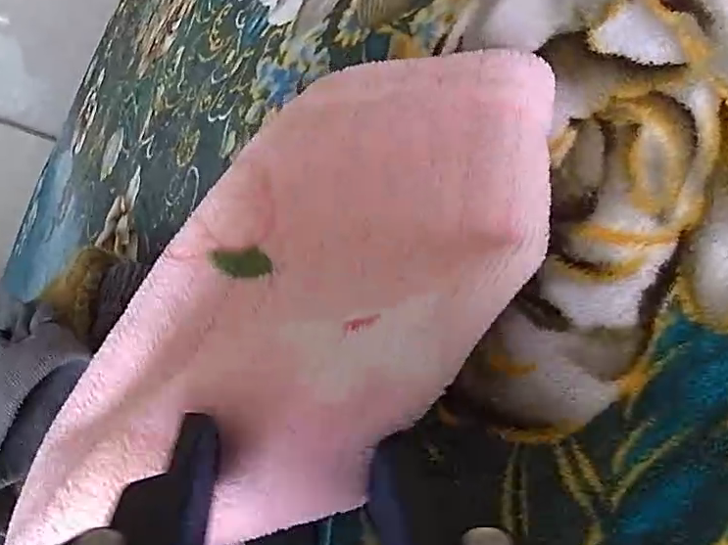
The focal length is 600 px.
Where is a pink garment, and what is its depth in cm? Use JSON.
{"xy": [393, 198], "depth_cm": 11.5}
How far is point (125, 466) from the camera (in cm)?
12.0
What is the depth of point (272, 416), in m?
0.11
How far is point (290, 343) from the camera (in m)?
0.11
